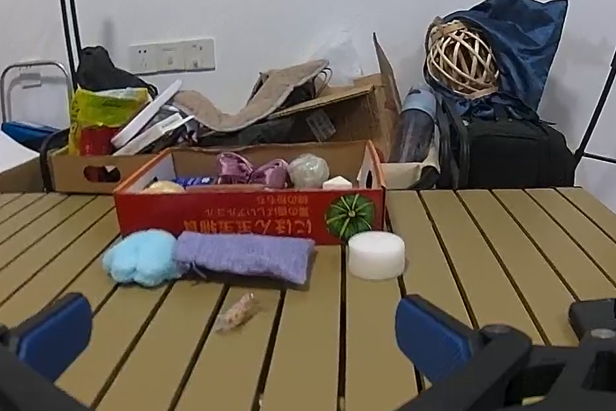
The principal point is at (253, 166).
Provide the 3D position vector of the white round sponge in the camera's frame, axes x right, y up, z forward, in mm.
Answer: (126, -66, 458)
